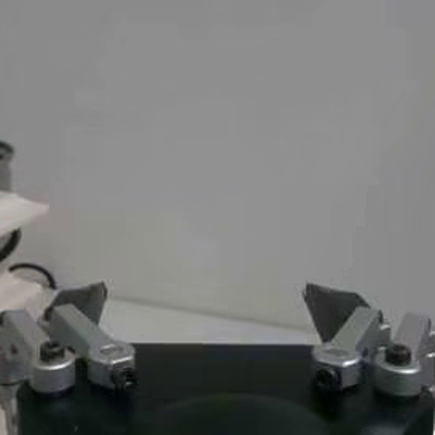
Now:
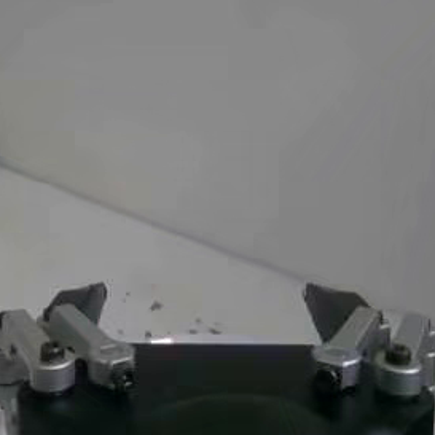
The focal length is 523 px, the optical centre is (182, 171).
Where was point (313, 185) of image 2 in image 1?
[368, 247]
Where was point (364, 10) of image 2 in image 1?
[375, 78]
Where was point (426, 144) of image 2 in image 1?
out of view
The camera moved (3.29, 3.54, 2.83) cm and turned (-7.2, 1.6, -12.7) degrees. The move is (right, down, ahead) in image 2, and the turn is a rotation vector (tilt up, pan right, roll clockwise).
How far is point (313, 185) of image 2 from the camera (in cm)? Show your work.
In image 1: (368, 247)
Lens distortion: small
Corrected for the turn = (368, 247) rotated by (7.2, -1.6, 12.7) degrees = (336, 217)
Disparity in y = 217 - 185 = 32 px
Pixels from centre = 217 - 171 = 46 px
Depth = (focal length * move down - pixels from centre * move ahead) / disparity = (523 * 3.54 - 46 * 2.83) / 32 = (1851.42 - 130.18) / 32 = 1721.24 / 32 = 53.8 cm
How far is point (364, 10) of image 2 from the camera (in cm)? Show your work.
In image 1: (375, 78)
Lens distortion: small
Corrected for the turn = (375, 78) rotated by (7.2, -1.6, 12.7) degrees = (387, 55)
Disparity in y = 55 - 10 = 45 px
Pixels from centre = 55 - 171 = -116 px
Depth = (focal length * move down - pixels from centre * move ahead) / disparity = (523 * 3.54 - (-116) * 2.83) / 45 = (1851.42 - (-328.28)) / 45 = 2179.7 / 45 = 48.4 cm
